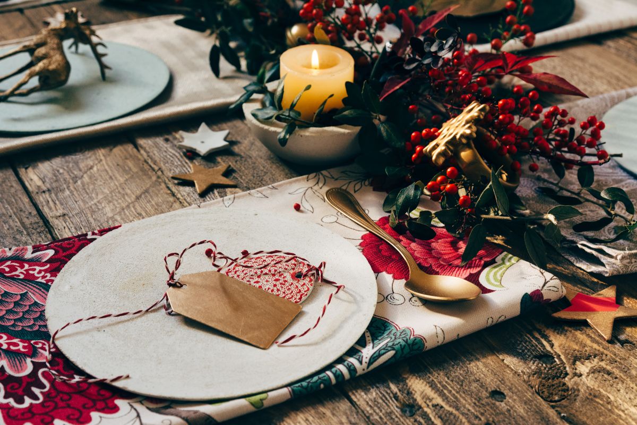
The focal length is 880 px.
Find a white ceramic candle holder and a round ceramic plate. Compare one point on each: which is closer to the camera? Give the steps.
White ceramic candle holder: at (304, 140), depth ~ 83.8 cm
Round ceramic plate: at (188, 341), depth ~ 64.9 cm
Comparison: 64.9 < 83.8
Closer to the camera: round ceramic plate
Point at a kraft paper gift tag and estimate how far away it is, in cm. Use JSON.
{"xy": [233, 307], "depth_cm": 66.4}
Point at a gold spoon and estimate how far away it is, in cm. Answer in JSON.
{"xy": [416, 274], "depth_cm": 72.5}
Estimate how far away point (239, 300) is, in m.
0.67
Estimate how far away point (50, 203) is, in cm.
82.3
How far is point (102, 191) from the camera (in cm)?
84.4
